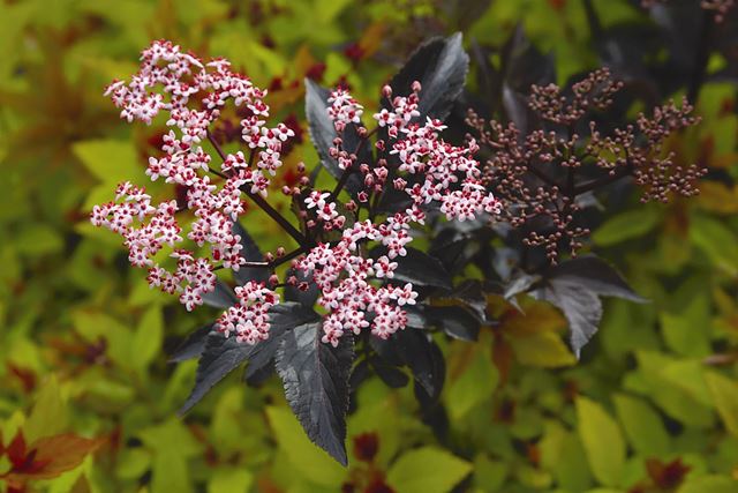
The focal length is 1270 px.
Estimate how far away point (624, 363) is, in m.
0.826
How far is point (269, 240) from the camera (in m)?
0.745
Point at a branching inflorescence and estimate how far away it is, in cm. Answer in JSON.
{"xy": [250, 180], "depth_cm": 55.8}
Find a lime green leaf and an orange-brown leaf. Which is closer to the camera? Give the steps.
Lime green leaf: pixel (601, 441), depth ≈ 73.0 cm
Orange-brown leaf: pixel (54, 456), depth ≈ 63.8 cm
Depths: 63.8 < 73.0
Answer: orange-brown leaf
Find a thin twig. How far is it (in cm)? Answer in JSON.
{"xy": [263, 202], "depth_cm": 57.0}
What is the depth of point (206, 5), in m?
0.925
